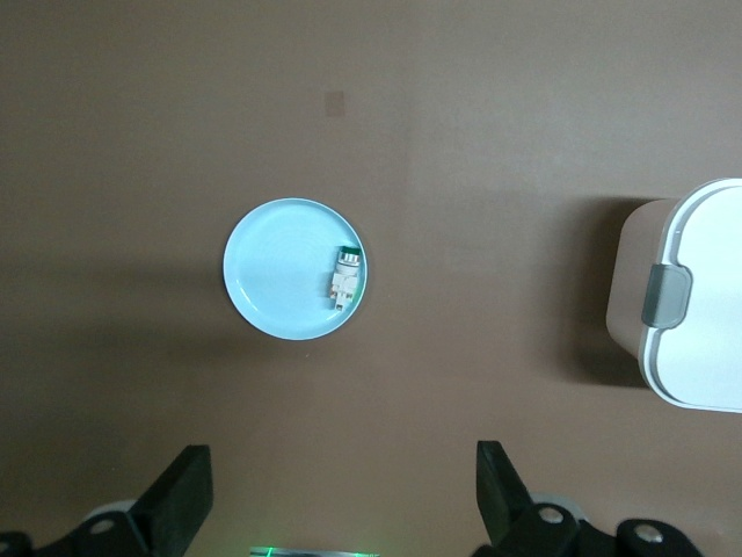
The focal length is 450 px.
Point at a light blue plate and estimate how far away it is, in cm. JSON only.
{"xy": [273, 279], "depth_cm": 59.5}
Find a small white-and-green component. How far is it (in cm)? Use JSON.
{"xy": [346, 279], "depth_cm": 56.1}
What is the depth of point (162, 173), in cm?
57.1
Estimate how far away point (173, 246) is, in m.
0.59
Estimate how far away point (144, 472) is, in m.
0.65
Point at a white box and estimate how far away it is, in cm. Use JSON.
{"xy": [698, 347], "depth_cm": 45.3}
